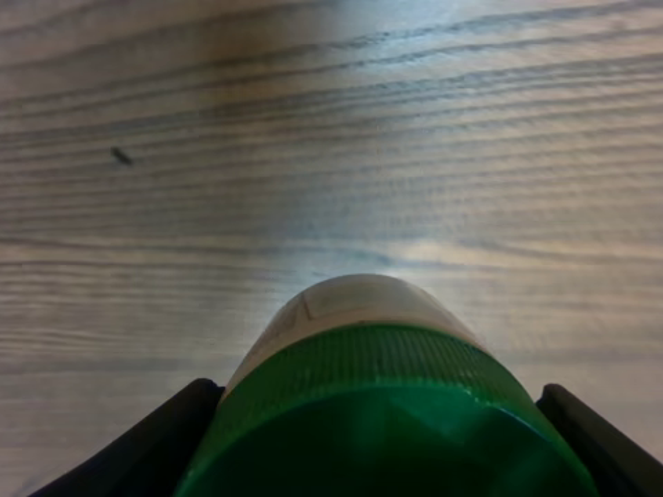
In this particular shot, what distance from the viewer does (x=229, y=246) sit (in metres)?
0.22

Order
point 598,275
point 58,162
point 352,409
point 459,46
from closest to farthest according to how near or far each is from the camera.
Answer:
point 352,409 < point 459,46 < point 58,162 < point 598,275

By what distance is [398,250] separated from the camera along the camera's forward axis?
22.0cm

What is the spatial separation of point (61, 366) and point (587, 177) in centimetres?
28.6

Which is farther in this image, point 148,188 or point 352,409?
point 148,188

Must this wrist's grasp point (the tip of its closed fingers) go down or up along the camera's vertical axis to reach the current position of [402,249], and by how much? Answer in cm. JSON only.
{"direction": "up", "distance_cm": 3.4}

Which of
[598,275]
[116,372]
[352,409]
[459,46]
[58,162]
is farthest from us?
[116,372]

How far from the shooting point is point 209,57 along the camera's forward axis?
0.18m

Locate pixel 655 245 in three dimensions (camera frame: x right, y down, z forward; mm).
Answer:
(171, -2, 219)

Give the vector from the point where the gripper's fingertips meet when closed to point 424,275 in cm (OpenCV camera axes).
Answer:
(3.9, -2.0, 13.2)

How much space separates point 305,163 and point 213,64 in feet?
0.17

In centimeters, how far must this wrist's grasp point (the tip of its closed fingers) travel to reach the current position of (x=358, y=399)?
3.4

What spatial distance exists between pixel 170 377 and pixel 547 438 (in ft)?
0.75

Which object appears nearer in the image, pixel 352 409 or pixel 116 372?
pixel 352 409

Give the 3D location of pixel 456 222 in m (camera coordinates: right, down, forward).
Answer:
(0.061, -0.012, 0.213)

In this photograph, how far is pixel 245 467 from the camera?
64mm

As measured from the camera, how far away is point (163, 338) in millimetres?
243

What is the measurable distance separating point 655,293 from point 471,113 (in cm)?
15.4

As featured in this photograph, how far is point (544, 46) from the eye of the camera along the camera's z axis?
0.18m

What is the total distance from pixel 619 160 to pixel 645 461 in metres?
0.18

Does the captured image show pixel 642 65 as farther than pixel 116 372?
No

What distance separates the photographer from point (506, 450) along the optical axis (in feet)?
0.21

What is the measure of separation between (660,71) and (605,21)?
36 mm

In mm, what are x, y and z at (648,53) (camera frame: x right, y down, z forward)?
(135, -83, 176)

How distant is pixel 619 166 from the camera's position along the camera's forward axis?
0.654 feet

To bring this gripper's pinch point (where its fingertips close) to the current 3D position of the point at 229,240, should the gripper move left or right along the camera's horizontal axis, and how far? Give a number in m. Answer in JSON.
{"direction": "left", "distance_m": 0.056}

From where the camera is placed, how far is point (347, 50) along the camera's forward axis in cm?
17.8
